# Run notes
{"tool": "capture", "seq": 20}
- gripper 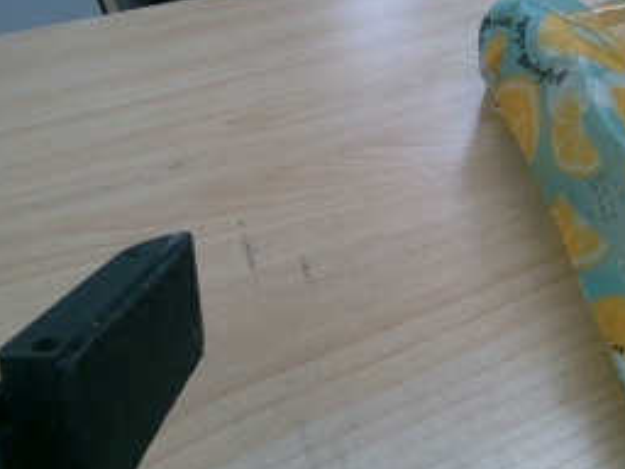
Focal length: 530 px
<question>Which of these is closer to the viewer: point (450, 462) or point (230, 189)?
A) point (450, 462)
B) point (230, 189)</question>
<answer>A</answer>
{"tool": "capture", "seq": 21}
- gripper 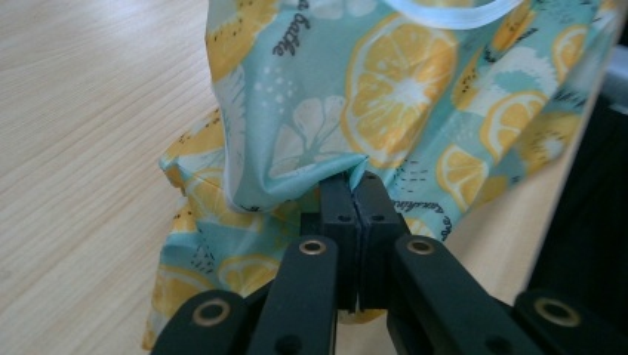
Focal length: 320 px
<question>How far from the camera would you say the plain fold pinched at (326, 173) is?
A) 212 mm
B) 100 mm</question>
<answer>B</answer>
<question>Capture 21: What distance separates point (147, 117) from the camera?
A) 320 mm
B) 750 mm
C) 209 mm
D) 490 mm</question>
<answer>C</answer>
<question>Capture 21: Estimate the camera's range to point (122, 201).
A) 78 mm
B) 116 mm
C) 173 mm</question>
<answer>C</answer>
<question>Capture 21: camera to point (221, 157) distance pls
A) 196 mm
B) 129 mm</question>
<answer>B</answer>
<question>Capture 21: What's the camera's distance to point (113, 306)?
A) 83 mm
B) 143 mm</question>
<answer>B</answer>
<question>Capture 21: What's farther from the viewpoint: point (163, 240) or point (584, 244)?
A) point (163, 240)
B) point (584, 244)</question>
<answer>B</answer>
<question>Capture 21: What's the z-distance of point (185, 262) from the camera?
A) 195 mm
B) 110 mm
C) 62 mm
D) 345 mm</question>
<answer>B</answer>
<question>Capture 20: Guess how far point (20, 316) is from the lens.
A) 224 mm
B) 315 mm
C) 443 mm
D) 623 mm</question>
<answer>A</answer>
